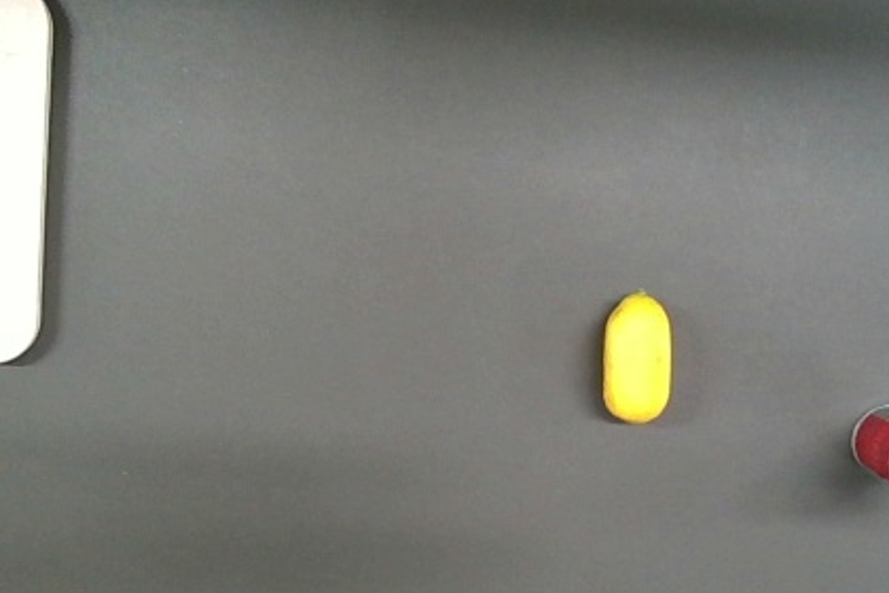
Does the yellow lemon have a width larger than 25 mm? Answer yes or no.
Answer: yes
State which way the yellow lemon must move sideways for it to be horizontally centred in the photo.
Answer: left
